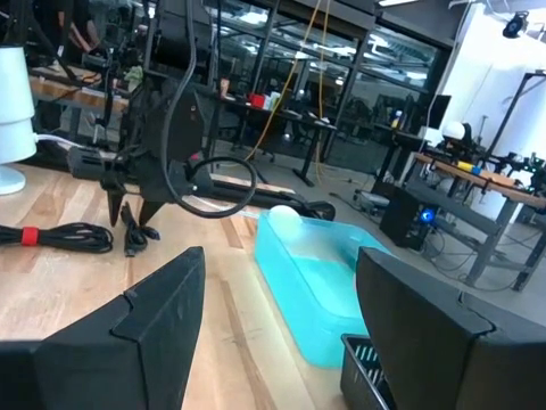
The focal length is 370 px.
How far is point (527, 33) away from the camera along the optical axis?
4.528m

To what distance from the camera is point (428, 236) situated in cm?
376.8

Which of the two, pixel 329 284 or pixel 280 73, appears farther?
pixel 280 73

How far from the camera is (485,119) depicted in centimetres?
471.1

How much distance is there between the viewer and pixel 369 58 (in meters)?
4.751

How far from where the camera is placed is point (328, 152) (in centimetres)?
497.4

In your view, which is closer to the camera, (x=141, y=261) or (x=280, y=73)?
(x=141, y=261)

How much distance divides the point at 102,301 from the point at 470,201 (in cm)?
381.2

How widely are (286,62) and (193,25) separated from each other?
4329mm

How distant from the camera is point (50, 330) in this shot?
0.306m

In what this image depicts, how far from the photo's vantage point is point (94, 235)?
0.442 m

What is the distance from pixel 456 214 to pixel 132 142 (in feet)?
11.382

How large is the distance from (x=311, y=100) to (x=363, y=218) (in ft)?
5.584

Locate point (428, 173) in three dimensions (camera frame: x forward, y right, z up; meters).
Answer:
(3.892, 1.594, 0.323)

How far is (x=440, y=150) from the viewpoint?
146.06 inches

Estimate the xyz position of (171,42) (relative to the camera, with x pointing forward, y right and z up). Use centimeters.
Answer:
(38.6, -10.8, 17.2)

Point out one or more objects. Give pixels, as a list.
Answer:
- red tie (29, 237)

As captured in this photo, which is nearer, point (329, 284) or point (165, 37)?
point (165, 37)
